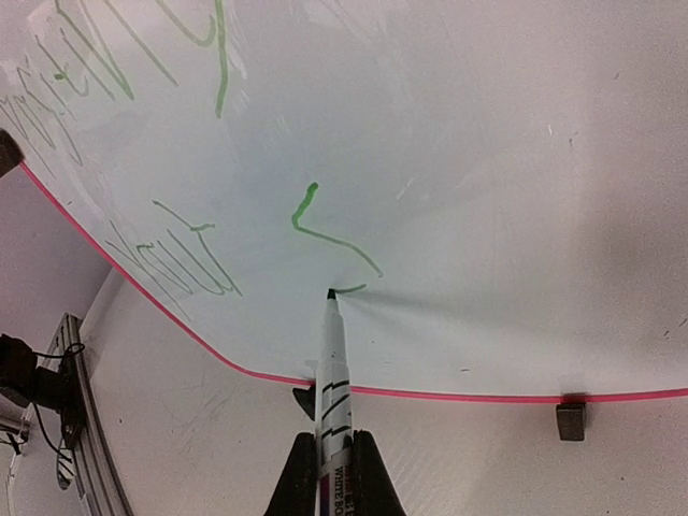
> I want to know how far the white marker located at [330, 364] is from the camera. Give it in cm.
11.2
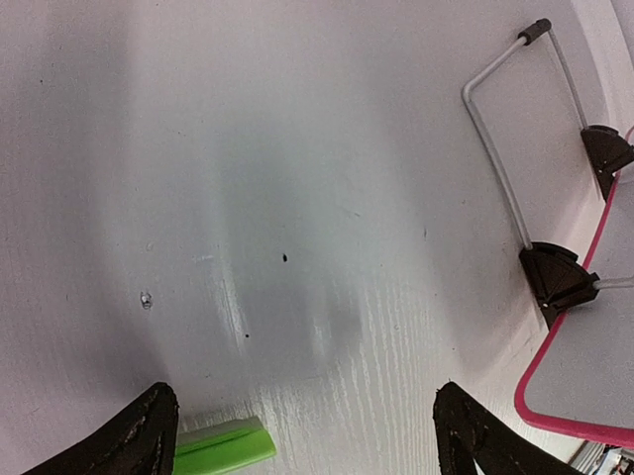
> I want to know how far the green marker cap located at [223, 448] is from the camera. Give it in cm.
9.9
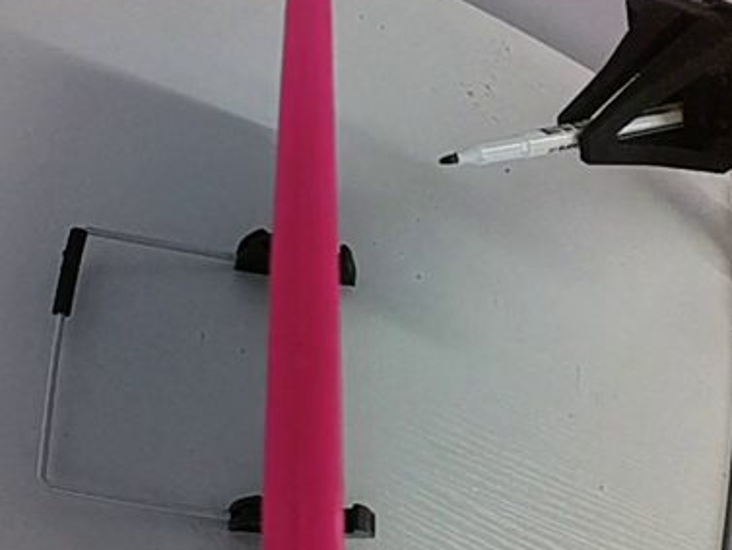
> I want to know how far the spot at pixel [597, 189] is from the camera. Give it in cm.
54.9
